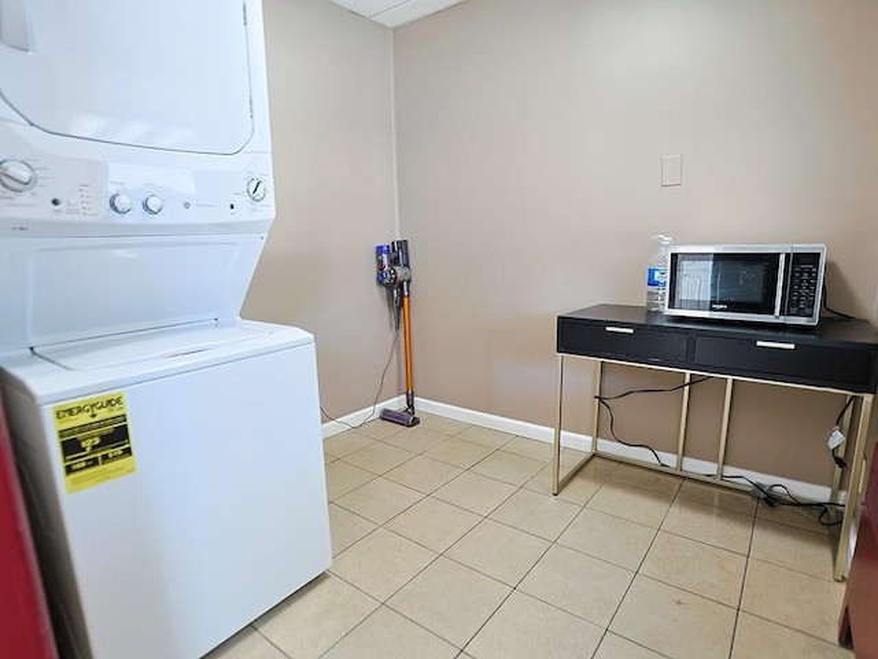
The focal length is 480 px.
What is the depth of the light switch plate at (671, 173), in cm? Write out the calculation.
Edge pixels: (672, 155), (671, 187)
True span ≈ 14.2 cm
Span in pixels = sqrt((672 - 671)^2 + (187 - 155)^2) = 32 px
Distance from the camera = focal length * true span / span in pixels = 480 * 14.2 / 32 = 213.0 cm
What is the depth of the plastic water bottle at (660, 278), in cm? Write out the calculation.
Edge pixels: (662, 234), (653, 311)
True span ≈ 33.4 cm
Span in pixels = sqrt((662 - 653)^2 + (311 - 234)^2) = 78 px
Distance from the camera = focal length * true span / span in pixels = 480 * 33.4 / 78 = 205.5 cm
